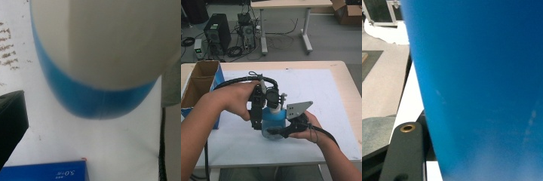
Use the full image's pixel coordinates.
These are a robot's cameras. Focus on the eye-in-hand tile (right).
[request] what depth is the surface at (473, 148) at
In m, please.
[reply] around 0.060 m
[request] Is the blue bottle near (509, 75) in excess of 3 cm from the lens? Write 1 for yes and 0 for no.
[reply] 1
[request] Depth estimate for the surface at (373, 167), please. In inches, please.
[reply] around 2.9 in
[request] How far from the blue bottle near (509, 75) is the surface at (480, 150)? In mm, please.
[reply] around 33 mm
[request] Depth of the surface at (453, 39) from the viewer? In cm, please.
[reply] around 3.8 cm
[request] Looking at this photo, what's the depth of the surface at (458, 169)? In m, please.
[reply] around 0.071 m
